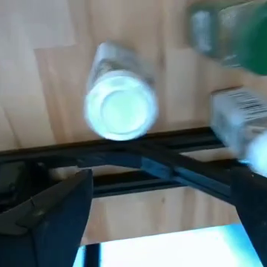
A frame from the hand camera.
tip-to-green-topped jar at [254, 30] offset - right: 6.4 centimeters / up: 6.7 centimeters / forward: 6.8 centimeters
TCP delta to the white-topped jar at [119, 108] - left: 2.1 centimeters / up: 2.0 centimeters / forward: 4.9 centimeters
